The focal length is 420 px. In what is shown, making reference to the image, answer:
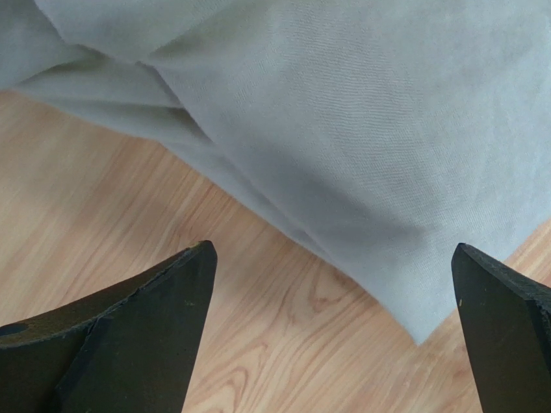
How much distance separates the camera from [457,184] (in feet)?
0.58

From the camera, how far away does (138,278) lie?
11.4 cm

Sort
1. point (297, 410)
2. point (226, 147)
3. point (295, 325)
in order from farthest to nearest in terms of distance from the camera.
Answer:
point (297, 410) → point (295, 325) → point (226, 147)

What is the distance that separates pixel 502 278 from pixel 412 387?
16.1cm

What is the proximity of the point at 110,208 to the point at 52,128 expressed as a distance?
0.122 feet

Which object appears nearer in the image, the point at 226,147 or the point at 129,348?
the point at 129,348

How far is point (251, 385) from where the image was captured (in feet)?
0.74

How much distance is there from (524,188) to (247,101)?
0.14m

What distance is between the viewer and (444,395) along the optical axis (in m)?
0.24

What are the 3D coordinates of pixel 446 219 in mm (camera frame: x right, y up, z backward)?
(77, -6, -181)

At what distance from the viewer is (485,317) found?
111 mm

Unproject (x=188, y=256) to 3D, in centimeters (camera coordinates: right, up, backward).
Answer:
(-2.5, -1.5, -13.1)

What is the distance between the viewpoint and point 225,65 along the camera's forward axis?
148mm

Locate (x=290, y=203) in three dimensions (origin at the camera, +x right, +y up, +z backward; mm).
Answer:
(7, 1, -178)

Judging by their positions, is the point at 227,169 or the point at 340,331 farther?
the point at 340,331

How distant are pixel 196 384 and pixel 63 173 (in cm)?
12.0

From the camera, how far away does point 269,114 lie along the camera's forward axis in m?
0.16

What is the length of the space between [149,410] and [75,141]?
0.375ft

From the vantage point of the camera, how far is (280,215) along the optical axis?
0.19 metres

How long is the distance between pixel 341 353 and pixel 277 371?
0.04m

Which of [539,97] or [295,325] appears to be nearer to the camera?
[539,97]

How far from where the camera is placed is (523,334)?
8.7 cm

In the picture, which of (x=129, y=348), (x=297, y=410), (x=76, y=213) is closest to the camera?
(x=129, y=348)
